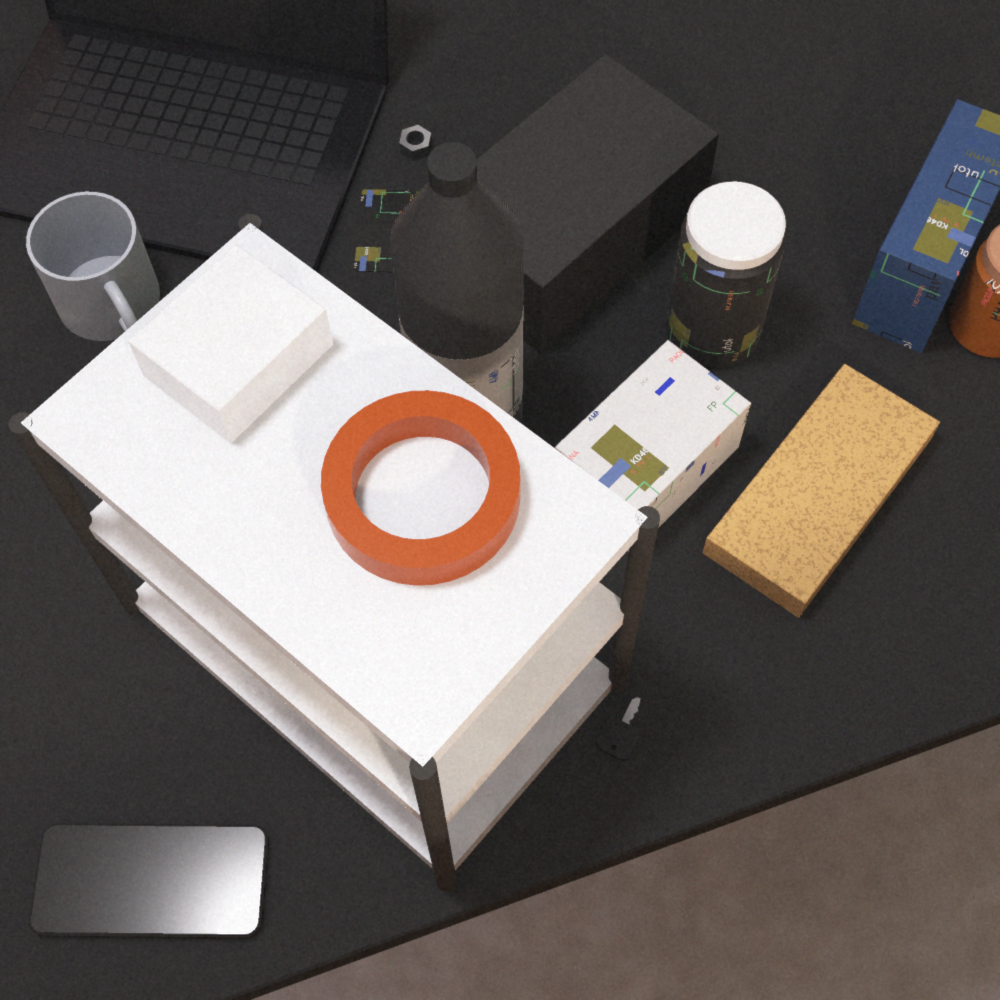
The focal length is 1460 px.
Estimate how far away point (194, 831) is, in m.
1.008
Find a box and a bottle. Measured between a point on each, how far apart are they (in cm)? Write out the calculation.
Box: at (660, 432), depth: about 107.4 cm
Bottle: at (463, 277), depth: about 92.8 cm
Offset in the image plane: about 16.9 cm
Depth offset = 107.4 - 92.8 = 14.6 cm
Distance = sqrt(offset in the image plane^2 + depth offset^2) = sqrt(16.9^2 + 14.6^2) = 22.3 cm
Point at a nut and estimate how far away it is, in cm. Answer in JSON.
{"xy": [415, 136], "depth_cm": 128.3}
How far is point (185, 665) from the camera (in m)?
1.071
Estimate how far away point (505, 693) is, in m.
0.904
